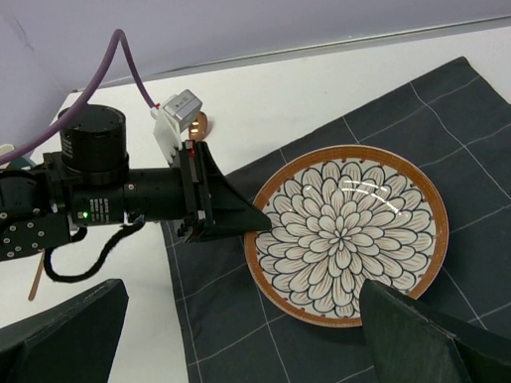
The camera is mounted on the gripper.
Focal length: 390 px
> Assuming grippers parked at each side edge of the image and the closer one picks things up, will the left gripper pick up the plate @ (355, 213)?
No.
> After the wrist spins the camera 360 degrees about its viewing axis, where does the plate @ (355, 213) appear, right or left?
Right.
